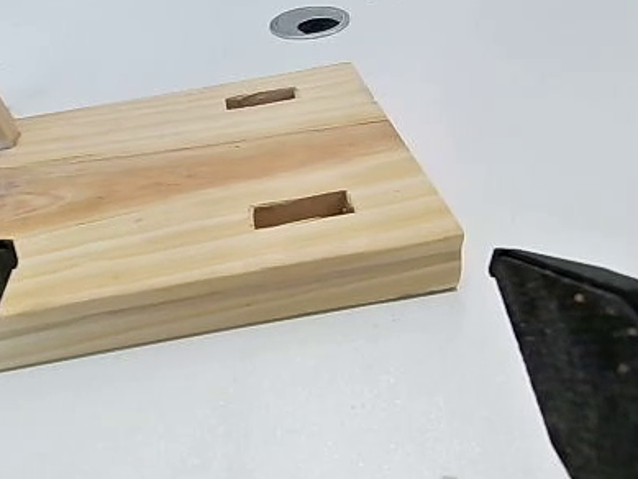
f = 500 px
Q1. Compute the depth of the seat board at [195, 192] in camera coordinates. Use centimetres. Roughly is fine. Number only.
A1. 19

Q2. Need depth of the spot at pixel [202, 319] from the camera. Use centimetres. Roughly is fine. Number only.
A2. 17

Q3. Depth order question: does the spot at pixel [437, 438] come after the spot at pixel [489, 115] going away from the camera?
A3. no

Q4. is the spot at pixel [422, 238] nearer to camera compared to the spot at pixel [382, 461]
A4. no

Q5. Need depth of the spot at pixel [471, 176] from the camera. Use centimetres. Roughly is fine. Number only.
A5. 23

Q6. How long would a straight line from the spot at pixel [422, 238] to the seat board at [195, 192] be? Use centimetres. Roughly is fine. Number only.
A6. 9

